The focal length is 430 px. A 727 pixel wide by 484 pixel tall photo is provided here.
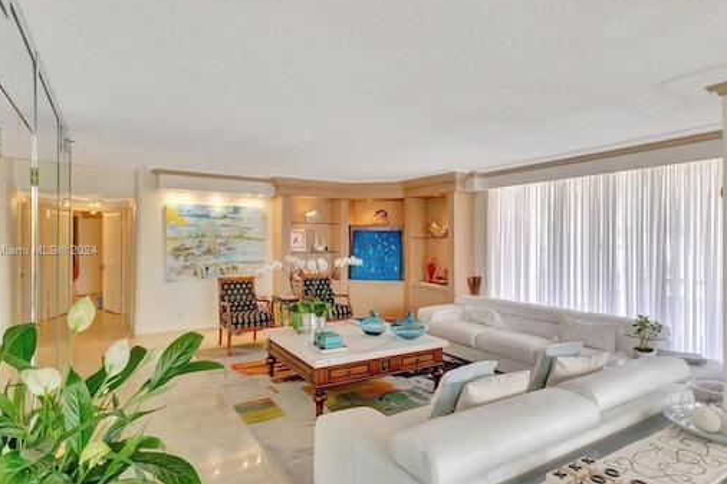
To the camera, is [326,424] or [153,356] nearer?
[153,356]

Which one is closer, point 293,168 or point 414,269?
point 293,168

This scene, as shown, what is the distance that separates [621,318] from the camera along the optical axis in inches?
173

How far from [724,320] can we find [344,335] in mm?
3101

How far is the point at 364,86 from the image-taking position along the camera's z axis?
2908mm

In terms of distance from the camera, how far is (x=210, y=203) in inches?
274

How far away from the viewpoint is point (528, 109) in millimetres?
3390

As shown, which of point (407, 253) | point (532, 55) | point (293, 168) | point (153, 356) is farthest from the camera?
point (407, 253)

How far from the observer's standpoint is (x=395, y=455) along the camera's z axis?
68.0 inches

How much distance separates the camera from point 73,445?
0.82 meters

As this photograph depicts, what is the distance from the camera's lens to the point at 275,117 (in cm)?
363

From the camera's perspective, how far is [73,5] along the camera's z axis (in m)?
1.99

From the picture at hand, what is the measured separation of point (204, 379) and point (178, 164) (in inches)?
119

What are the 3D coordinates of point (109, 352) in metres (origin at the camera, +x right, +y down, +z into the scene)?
(-0.51, 0.22, 0.86)

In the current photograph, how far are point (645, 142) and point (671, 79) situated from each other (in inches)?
76.2

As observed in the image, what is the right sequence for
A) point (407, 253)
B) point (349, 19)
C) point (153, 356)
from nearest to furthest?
point (153, 356) → point (349, 19) → point (407, 253)

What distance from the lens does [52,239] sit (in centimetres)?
319

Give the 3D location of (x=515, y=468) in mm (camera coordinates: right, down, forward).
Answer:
(623, 932, 1716)

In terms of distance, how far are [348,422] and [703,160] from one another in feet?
13.8

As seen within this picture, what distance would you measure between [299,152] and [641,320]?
4.00 meters

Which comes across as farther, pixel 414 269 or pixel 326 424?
pixel 414 269

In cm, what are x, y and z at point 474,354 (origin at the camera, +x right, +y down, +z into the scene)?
(130, 131, 492)

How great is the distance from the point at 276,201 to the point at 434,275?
121 inches
